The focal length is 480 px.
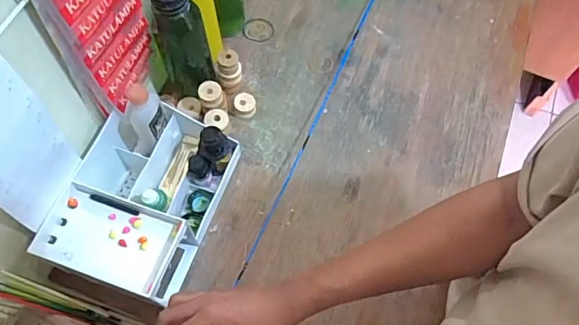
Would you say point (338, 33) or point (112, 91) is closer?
point (112, 91)

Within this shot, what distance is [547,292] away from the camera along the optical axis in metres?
0.305

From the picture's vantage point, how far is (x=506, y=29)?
786mm

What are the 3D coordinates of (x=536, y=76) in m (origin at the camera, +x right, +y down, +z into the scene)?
(0.726, -0.253, 1.407)

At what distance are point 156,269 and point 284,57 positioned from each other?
1.259 ft

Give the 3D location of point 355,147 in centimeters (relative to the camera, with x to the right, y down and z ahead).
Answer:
(9.3, -2.1, 68.4)

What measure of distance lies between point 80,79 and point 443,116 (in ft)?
1.594

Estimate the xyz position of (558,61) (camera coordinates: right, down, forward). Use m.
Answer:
(0.736, -0.276, 1.310)

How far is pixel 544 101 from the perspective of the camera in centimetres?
147.7

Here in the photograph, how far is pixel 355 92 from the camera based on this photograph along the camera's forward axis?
0.730 metres

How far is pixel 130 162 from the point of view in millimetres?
655

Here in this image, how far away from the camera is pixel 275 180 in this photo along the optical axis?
66.3 centimetres

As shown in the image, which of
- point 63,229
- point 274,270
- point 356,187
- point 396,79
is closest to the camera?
point 63,229

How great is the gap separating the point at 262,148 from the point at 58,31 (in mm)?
307

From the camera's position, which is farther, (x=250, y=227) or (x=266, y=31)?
(x=266, y=31)

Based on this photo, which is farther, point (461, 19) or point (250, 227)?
point (461, 19)

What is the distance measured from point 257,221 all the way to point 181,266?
0.112 m

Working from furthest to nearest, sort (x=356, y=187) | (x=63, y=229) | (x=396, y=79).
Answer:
(x=396, y=79), (x=356, y=187), (x=63, y=229)

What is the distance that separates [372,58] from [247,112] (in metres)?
0.216

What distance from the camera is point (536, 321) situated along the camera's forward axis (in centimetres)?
30.9

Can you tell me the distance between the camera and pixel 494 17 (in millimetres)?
791

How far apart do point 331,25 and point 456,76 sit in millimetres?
210

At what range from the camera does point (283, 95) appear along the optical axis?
2.372 ft
